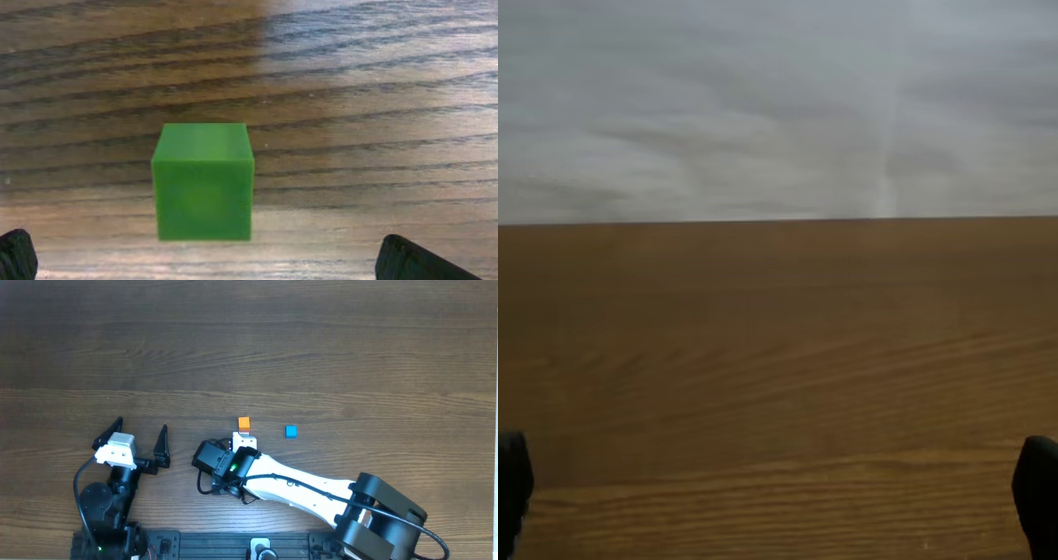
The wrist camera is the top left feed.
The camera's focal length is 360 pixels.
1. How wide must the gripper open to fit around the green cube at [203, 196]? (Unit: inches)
1.0 inches
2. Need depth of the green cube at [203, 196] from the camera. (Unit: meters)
Approximately 0.091 meters.
